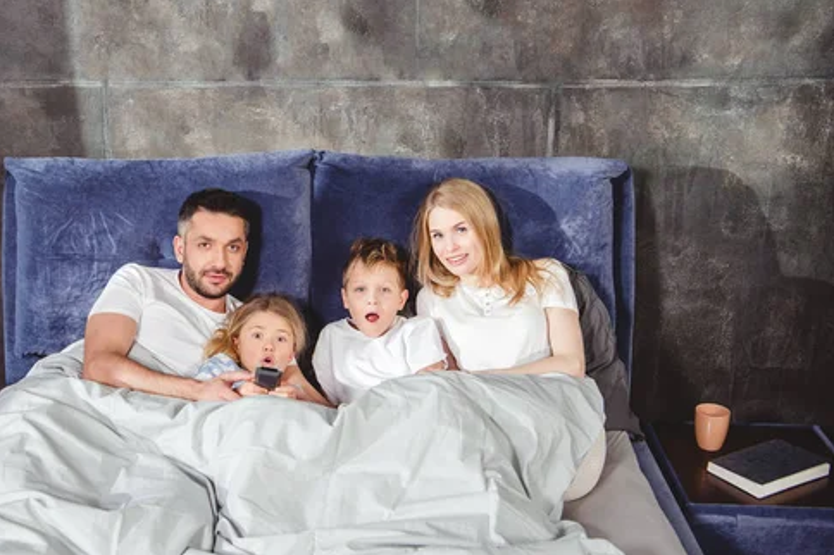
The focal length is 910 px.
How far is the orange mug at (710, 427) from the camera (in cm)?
236.5
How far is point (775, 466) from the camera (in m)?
2.209
